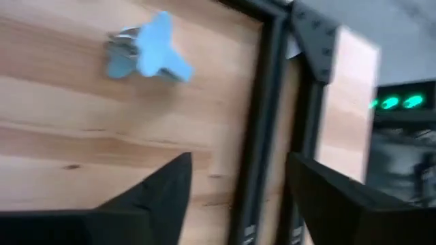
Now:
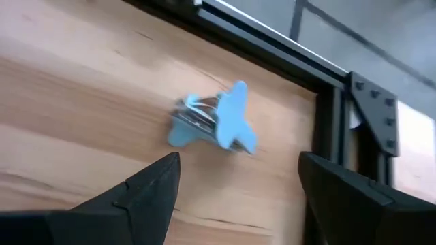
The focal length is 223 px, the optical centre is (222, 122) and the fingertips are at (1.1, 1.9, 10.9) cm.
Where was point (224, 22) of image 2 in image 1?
out of view
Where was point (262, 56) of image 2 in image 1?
out of view
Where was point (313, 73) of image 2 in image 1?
[253, 3]
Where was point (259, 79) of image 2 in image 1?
[198, 9]
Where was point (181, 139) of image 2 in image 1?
[119, 72]
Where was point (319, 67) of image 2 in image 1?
out of view
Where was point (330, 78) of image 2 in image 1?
[271, 8]
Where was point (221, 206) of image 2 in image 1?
[165, 129]
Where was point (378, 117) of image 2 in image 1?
[316, 47]
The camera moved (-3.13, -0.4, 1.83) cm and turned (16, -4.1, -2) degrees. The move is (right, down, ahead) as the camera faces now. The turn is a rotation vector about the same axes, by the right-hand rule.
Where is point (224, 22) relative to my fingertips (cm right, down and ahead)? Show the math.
In image 1: out of view, so can't triangulate
Depth by eye ≈ 15.2 cm
Right of the camera = (x − centre x) × depth / focal length = (224 − 222) × 15.2 / 223 = 0.1 cm
Down from the camera = (y − centre y) × depth / focal length = (22 − 122) × 15.2 / 223 = -6.8 cm
From the fingertips = (right, down, depth) − fingertips = (0.1, -6.8, 15.2) − (1.1, 1.9, 10.9) = (-1.0, -8.7, 4.3) cm
Between the fingers? no
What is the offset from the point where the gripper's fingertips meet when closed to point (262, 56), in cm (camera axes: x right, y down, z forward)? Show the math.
In image 1: out of view, so can't triangulate
Depth by eye ≈ 16.8 cm
Right of the camera = (x − centre x) × depth / focal length = (262 − 222) × 16.8 / 223 = 3.0 cm
Down from the camera = (y − centre y) × depth / focal length = (56 − 122) × 16.8 / 223 = -5.0 cm
From the fingertips = (right, down, depth) − fingertips = (3.0, -5.0, 16.8) − (1.1, 1.9, 10.9) = (1.9, -6.9, 5.9) cm
Between the fingers? no
